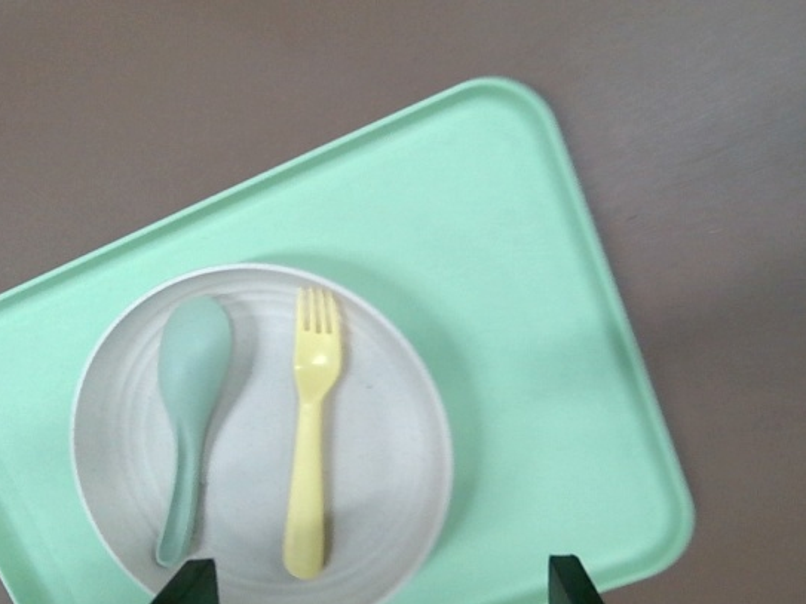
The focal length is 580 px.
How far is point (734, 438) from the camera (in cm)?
29.6
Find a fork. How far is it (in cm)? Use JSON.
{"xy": [310, 431], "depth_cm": 30.3}
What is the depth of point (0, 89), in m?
0.298
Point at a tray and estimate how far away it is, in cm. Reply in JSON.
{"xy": [538, 296], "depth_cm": 29.0}
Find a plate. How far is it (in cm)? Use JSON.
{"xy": [373, 445], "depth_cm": 30.7}
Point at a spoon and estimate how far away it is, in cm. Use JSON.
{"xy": [189, 416], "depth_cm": 29.0}
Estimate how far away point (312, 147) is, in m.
0.290
